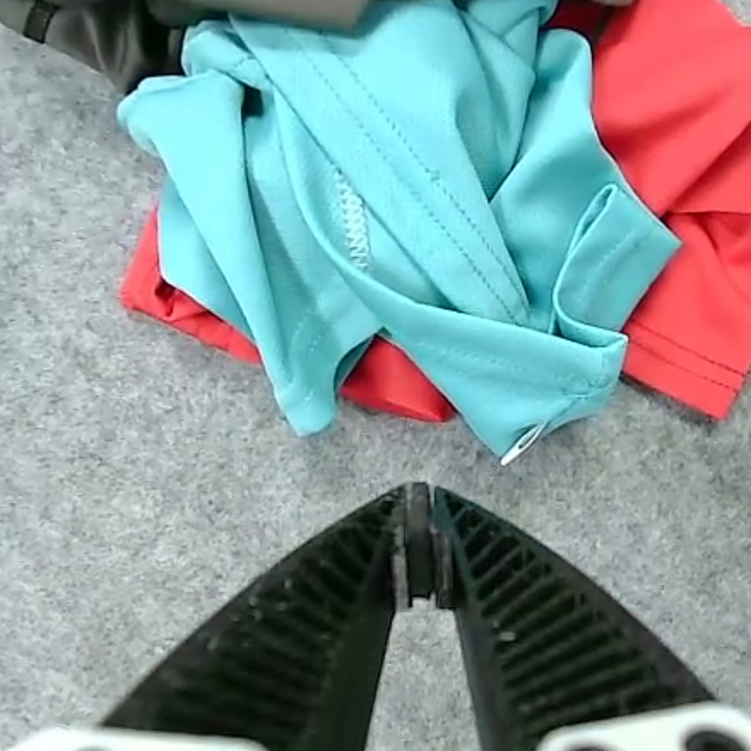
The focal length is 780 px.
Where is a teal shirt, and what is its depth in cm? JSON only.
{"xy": [402, 178], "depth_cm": 20.2}
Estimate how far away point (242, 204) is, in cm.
20.2
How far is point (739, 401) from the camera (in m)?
0.271
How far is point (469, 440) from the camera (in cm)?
26.7
